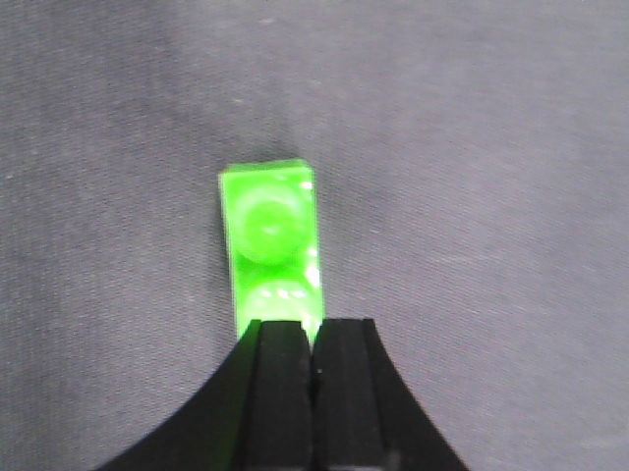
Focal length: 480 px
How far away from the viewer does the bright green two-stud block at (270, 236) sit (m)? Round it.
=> 0.16 m.
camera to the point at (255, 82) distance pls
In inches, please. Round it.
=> 7 in.
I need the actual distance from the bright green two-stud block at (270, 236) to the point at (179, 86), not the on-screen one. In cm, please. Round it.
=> 7 cm.
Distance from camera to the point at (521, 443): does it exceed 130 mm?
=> Yep.
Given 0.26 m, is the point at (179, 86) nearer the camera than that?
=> Yep.
